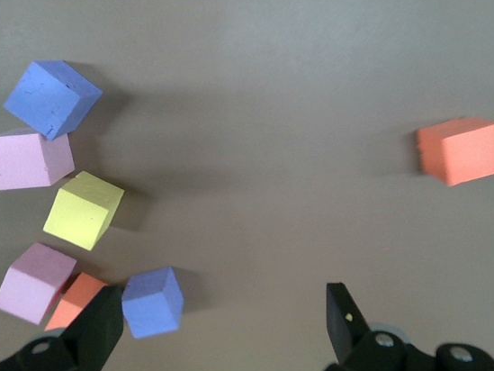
- State the lateral offset of the yellow block at pixel 86,203 with respect to the gripper tips.
a) 17 cm to the right
b) 17 cm to the left
- b
- Determine the axial distance between the fingertips and the yellow block at pixel 86,203.
a) 14 cm
b) 23 cm
c) 8 cm
- b
- Let me know the depth of the light blue block at pixel 52,97.
a) 36 cm
b) 21 cm
- a
- How much reach is still needed along the approach axis to get level with the pink block at pixel 26,160?
a) 57 cm
b) 22 cm
c) 35 cm
d) 14 cm
- b
- Left or right: which way must the jaws travel to line up with the light blue block at pixel 52,97?
a) left
b) right
- a
- Is the pink block at pixel 26,160 located on the left relative to the gripper in this image?
a) Yes
b) No
- a
